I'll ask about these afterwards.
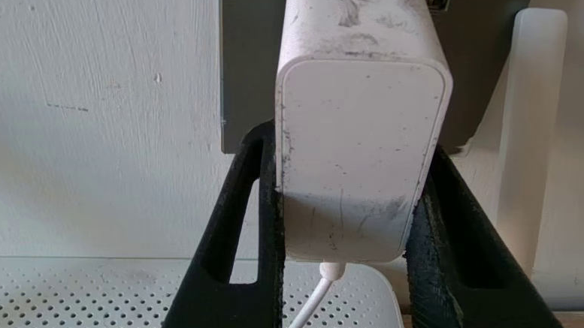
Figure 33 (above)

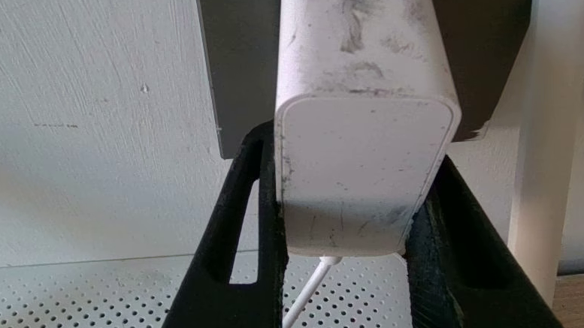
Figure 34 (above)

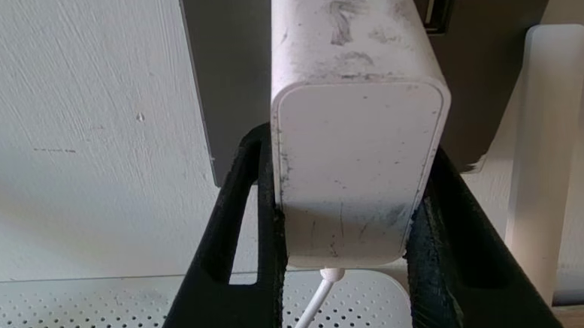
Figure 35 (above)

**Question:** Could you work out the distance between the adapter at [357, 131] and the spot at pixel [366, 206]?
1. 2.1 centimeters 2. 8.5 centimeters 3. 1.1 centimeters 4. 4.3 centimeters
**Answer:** 1

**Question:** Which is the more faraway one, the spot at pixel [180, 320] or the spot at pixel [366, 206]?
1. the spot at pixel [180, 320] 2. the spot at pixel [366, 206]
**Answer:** 2

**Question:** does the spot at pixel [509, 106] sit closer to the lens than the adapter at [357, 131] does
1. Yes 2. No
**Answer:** 2

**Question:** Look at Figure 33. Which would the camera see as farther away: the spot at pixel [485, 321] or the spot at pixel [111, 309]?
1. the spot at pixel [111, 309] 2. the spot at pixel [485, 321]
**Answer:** 1

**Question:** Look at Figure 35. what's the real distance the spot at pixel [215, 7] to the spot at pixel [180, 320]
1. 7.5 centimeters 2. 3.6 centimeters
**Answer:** 1

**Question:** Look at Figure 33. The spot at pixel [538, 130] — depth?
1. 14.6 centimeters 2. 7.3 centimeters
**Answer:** 1

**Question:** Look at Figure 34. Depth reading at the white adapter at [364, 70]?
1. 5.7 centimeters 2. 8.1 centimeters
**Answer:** 2

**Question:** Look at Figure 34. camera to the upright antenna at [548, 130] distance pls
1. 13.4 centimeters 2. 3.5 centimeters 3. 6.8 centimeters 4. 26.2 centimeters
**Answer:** 1

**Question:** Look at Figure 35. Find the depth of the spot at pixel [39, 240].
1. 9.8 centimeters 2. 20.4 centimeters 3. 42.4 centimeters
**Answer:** 2

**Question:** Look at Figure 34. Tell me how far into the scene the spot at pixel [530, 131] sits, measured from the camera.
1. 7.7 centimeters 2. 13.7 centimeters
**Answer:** 2

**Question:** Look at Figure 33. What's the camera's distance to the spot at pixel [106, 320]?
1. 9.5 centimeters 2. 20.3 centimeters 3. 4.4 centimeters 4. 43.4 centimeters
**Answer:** 2

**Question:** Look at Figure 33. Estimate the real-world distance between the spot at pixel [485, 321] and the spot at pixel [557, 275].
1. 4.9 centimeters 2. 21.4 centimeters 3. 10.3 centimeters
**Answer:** 2

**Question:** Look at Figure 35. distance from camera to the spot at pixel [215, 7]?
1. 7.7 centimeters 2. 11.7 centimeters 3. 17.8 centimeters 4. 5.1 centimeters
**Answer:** 2

